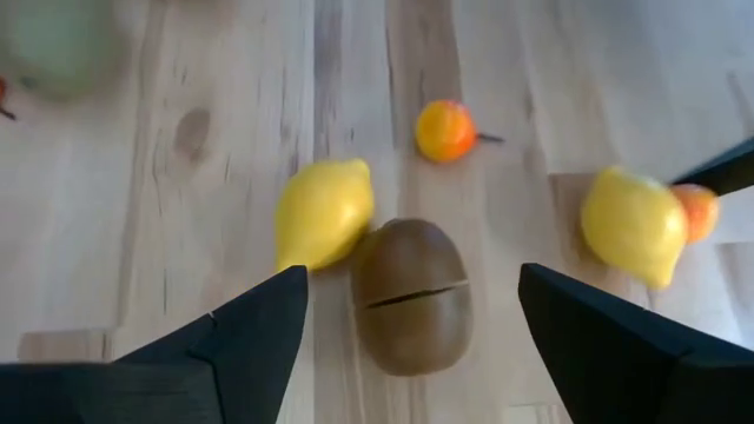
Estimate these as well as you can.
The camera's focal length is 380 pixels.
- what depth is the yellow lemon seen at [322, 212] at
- ~16.2 cm.
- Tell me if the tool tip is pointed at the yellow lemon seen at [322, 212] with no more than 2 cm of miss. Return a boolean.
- False
